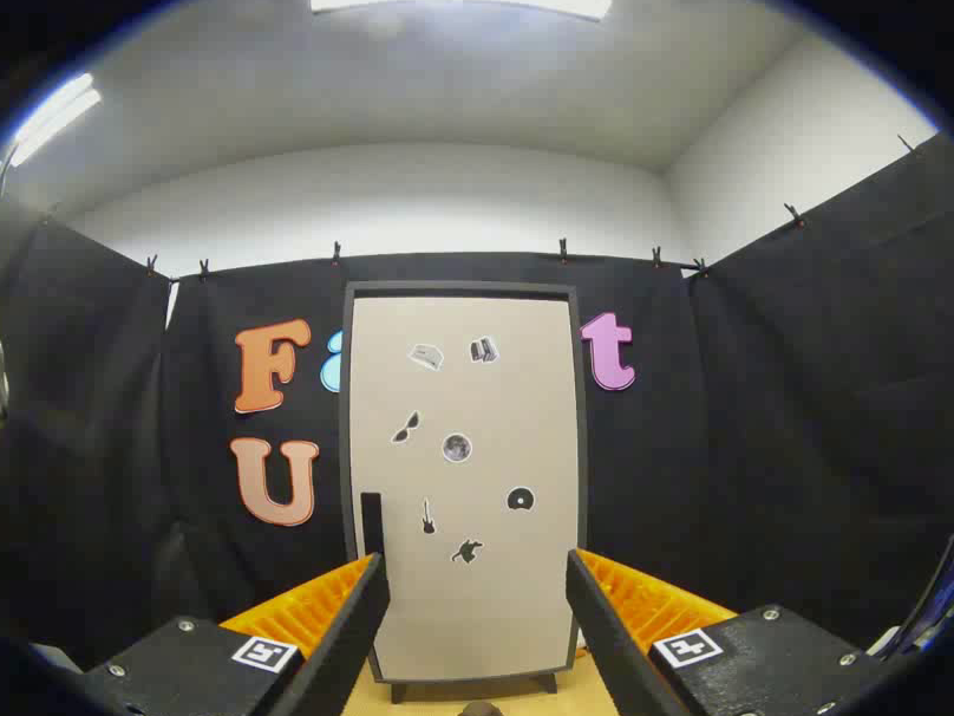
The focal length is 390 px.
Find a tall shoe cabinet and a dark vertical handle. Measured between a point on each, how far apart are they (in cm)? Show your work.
Tall shoe cabinet: at (463, 476), depth: about 54.4 cm
Dark vertical handle: at (372, 524), depth: about 51.4 cm
Offset across the image: about 15.1 cm
Depth offset = 54.4 - 51.4 = 3.0 cm
Total distance = sqrt(offset across the image^2 + depth offset^2) = sqrt(15.1^2 + 3.0^2) = 15.4 cm
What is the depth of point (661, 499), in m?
1.10
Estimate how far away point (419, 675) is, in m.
0.50
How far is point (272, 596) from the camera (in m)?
0.94
